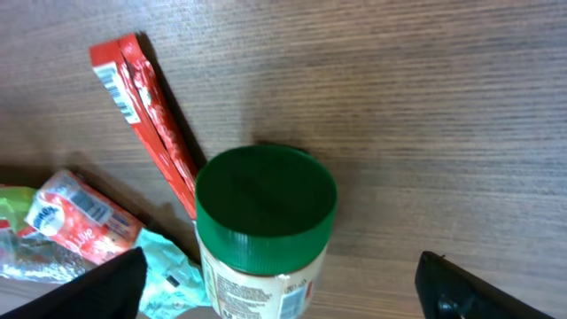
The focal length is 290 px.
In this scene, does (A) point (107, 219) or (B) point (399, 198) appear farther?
(A) point (107, 219)

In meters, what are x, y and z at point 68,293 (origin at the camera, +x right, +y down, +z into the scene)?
(-0.047, 0.030, 0.063)

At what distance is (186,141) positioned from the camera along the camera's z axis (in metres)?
0.176

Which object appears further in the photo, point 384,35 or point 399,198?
point 399,198

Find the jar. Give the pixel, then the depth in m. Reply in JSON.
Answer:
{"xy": [264, 208], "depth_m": 0.122}

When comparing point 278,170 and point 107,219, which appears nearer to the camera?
point 278,170

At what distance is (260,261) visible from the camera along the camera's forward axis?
4.58 inches

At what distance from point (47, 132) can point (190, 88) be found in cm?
12.6

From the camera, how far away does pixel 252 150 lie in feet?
0.493

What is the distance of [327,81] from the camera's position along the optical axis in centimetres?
13.6

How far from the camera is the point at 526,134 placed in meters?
0.129

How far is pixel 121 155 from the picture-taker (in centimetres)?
19.6

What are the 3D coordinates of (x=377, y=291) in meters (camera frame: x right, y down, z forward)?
(0.073, 0.100, 0.215)

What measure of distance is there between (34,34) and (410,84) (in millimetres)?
201

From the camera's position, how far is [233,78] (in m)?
0.146

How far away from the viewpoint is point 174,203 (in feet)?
0.693

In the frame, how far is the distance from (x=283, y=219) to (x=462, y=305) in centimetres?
6.6

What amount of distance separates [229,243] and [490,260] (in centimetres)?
16.3
